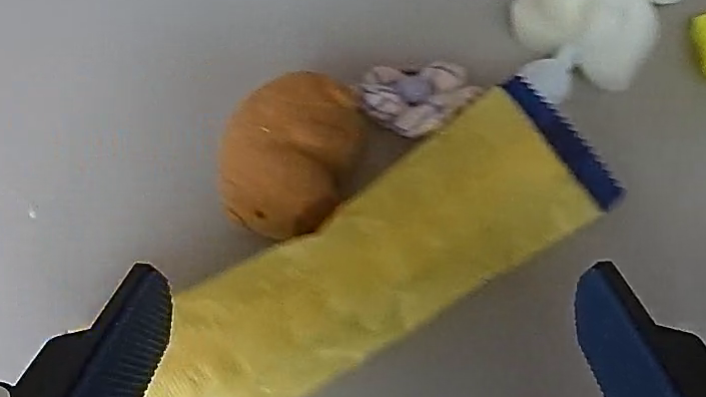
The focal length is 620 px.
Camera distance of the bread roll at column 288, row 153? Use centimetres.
15 centimetres
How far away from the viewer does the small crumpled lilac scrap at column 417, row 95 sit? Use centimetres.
18 centimetres
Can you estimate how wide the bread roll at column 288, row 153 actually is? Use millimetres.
36 millimetres
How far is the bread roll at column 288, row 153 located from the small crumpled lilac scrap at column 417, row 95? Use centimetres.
5 centimetres
